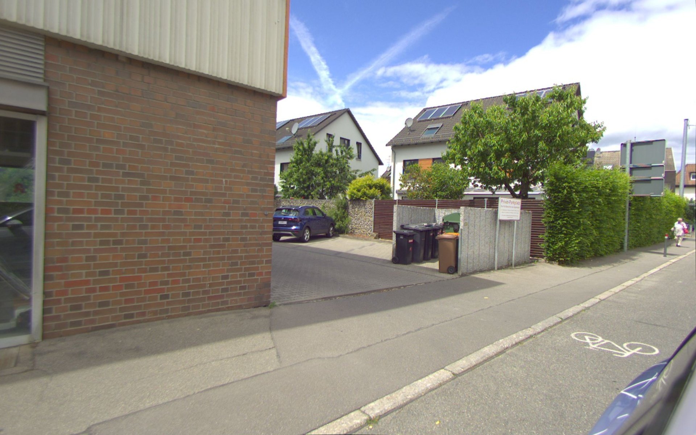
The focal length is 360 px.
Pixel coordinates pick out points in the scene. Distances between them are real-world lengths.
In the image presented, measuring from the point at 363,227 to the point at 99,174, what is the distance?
14622 millimetres

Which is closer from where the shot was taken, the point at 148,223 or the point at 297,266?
the point at 148,223

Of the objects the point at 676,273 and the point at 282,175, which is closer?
the point at 676,273

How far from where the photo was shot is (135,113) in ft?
13.6

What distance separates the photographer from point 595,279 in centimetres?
859

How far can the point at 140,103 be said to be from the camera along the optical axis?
13.7 ft

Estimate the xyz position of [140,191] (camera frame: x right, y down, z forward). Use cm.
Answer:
(-237, -24, 420)

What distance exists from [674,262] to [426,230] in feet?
30.6

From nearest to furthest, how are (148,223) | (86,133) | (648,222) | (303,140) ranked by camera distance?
(86,133), (148,223), (648,222), (303,140)

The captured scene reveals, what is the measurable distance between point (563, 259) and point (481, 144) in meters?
4.41

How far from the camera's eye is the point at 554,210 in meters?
11.0

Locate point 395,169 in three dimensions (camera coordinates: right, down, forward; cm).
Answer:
(430, -344, 2952)

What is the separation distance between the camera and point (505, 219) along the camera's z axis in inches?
395

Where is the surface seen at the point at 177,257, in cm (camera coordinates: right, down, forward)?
(-206, 53, 447)

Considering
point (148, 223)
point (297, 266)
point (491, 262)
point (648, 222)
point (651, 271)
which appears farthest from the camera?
point (648, 222)

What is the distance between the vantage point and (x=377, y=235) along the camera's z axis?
1696 cm

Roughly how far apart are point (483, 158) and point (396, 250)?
5.36 meters

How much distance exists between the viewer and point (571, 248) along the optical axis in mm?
10677

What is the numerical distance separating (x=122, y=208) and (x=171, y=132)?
3.42 ft

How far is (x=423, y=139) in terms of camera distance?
2726cm

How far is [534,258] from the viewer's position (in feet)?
37.6

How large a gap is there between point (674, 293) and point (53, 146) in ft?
34.9

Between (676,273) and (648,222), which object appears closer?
(676,273)
